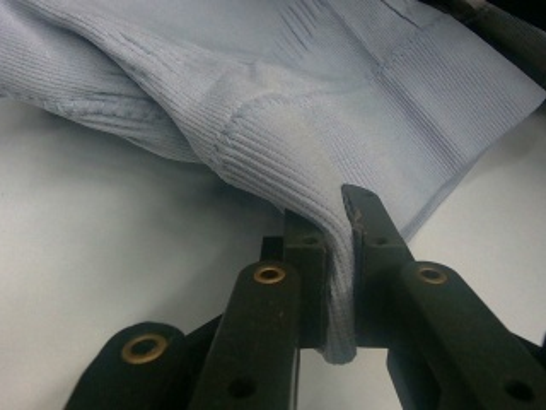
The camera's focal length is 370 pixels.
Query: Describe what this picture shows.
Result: A dark gripper with brass-coloured rings pinches the edge of a light blue ribbed garment lying on a white surface.
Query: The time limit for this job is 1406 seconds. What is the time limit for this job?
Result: 1406 seconds
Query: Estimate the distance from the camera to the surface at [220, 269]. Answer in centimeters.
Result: 13.1 cm
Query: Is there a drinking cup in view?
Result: No, there is no cup.
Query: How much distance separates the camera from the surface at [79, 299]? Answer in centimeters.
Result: 12.1 cm
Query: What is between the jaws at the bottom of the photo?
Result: A fold of light blue ribbed cloth is between the two jaws.
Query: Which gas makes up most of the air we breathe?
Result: Nitrogen
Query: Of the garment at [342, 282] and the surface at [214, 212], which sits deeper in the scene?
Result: the surface at [214, 212]
